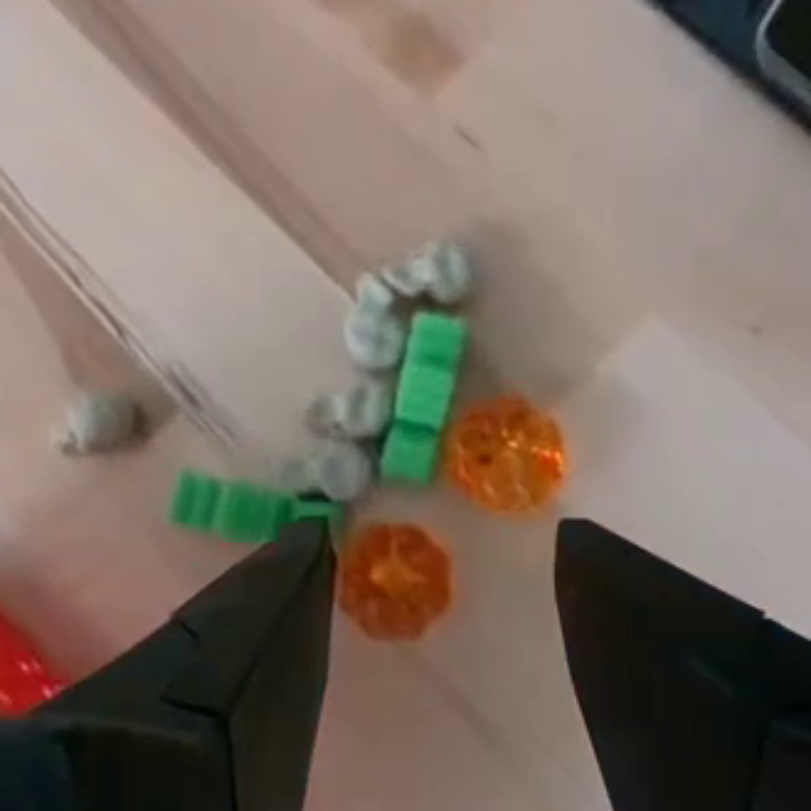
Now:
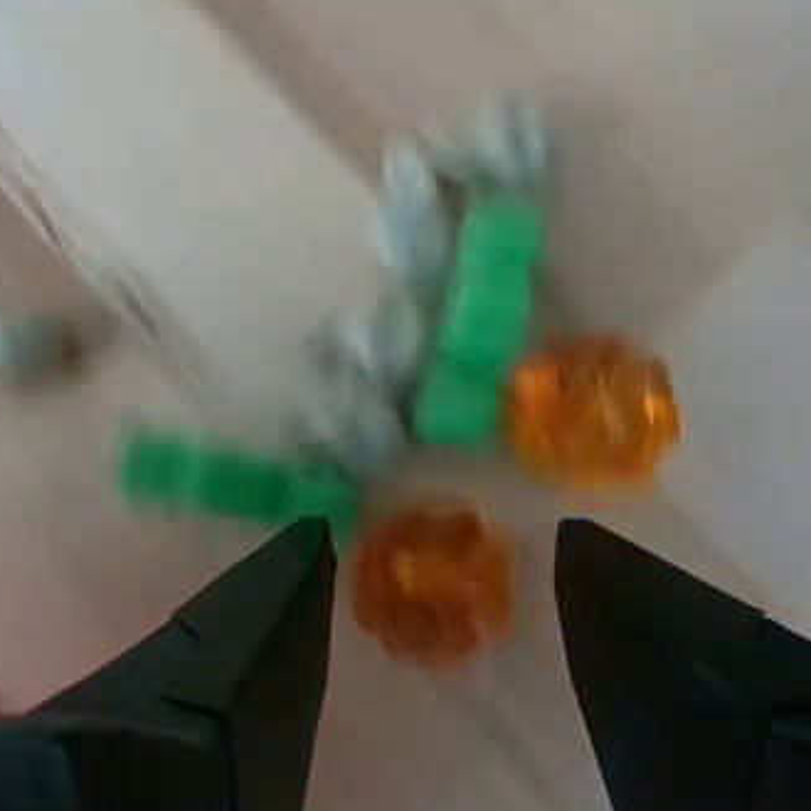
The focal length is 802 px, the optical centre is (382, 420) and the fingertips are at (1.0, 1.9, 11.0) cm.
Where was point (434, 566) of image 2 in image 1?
[396, 569]
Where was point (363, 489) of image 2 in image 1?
[345, 515]
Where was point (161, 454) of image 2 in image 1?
[202, 491]
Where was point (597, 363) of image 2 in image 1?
[505, 423]
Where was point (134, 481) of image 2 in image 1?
[183, 510]
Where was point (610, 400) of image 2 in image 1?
[517, 448]
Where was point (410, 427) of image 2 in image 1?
[377, 470]
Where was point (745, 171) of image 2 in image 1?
[621, 280]
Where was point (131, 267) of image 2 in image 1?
[179, 360]
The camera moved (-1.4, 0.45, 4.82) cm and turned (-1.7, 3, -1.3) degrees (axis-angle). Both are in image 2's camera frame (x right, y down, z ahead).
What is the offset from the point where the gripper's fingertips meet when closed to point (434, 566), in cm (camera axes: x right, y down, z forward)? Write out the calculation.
Same point in image 1: (396, 569)
Lens distortion: small
With the camera's turn undone = (396, 569) rotated by (1.7, -3, 1.3) degrees = (351, 544)
Disparity in x = 351 - 434 = -83 px
Pixels from centre = 351 - 382 = -31 px
Depth = (focal length * move right - pixels from centre * move ahead) / disparity = (802 * (-1.4) - (-31) * 4.82) / (-83) = (-1122.8 - (-149.42)) / (-83) = -973.38 / (-83) = 11.7 cm
Right of the camera = (x - centre x) * depth / focal length = (434 - 382) * 11.7 / 802 = 0.8 cm
Down from the camera = (y - centre y) * depth / focal length = (566 - 420) * 11.7 / 802 = 2.1 cm
Offset = (right, down, depth) - fingertips = (0.8, 2.1, 11.7) - (1.0, 1.9, 11.0) = (-0.2, 0.2, 0.7) cm
Between the fingers? maybe
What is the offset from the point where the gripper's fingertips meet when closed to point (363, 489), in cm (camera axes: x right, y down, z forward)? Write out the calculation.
Same point in image 1: (345, 515)
Lens distortion: small
With the camera's turn undone = (345, 515) rotated by (1.7, -3, 1.3) degrees = (301, 490)
Disparity in x = 301 - 363 = -62 px
Pixels from centre = 301 - 382 = -81 px
Depth = (focal length * move right - pixels from centre * move ahead) / disparity = (802 * (-1.4) - (-81) * 4.82) / (-62) = (-1122.8 - (-390.42)) / (-62) = -732.38 / (-62) = 11.8 cm
Right of the camera = (x - centre x) * depth / focal length = (363 - 382) * 11.8 / 802 = -0.3 cm
Down from the camera = (y - centre y) * depth / focal length = (489 - 420) * 11.8 / 802 = 1.0 cm
Offset = (right, down, depth) - fingertips = (-0.3, 1.0, 11.8) - (1.0, 1.9, 11.0) = (-1.3, -0.9, 0.8) cm
Between the fingers? maybe
